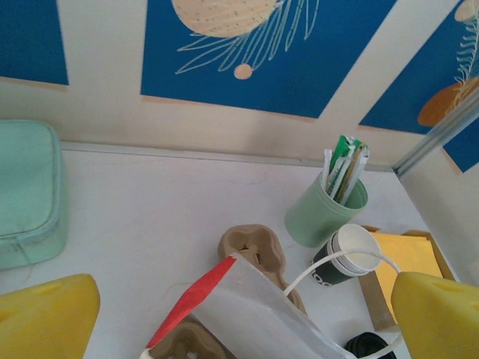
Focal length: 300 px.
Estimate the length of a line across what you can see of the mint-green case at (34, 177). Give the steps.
Actual span: about 23.9 cm
Endpoints: (34, 121), (34, 263)
Apparent span = 263 - 121 = 142 px
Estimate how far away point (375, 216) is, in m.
0.77
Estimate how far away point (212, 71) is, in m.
0.57
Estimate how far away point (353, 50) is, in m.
0.59
